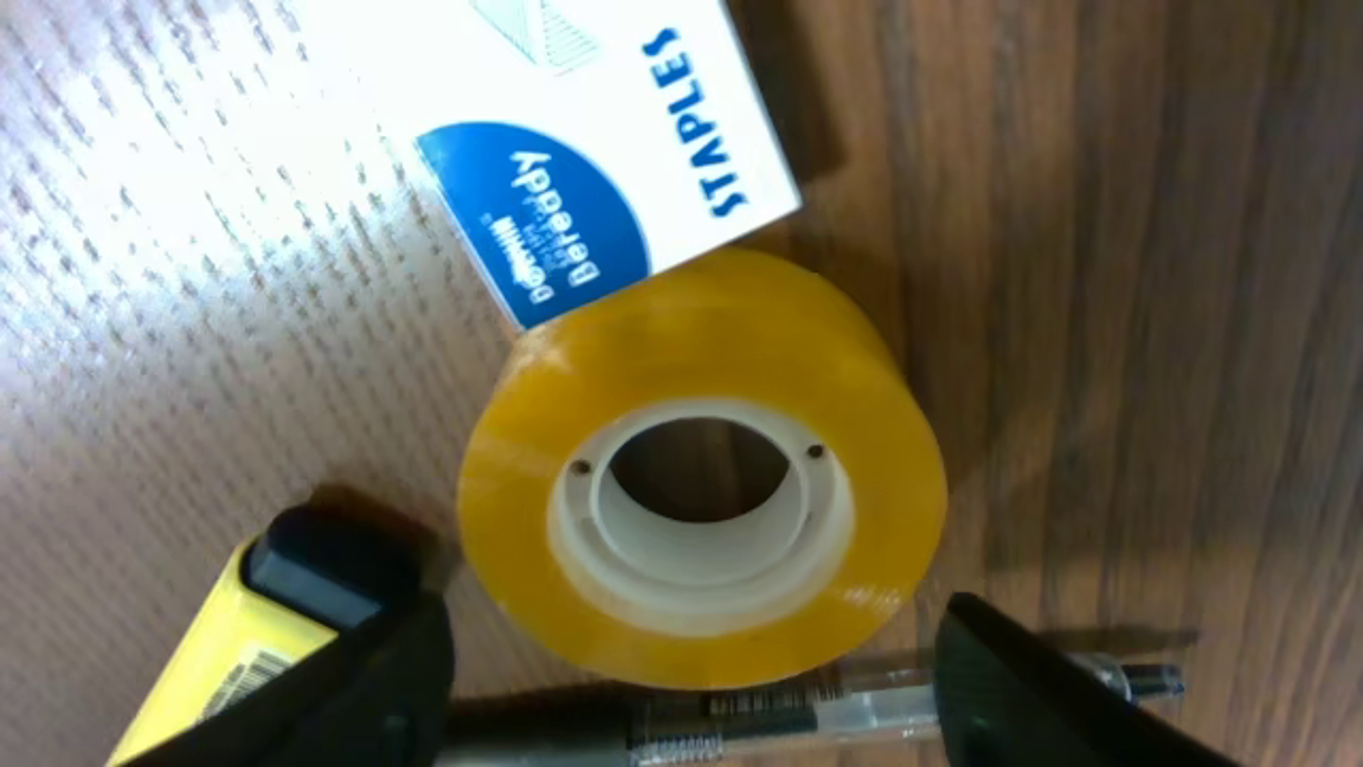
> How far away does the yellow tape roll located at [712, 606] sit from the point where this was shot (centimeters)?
Depth: 9 centimeters.
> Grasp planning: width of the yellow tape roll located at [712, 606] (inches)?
Close to 2 inches.
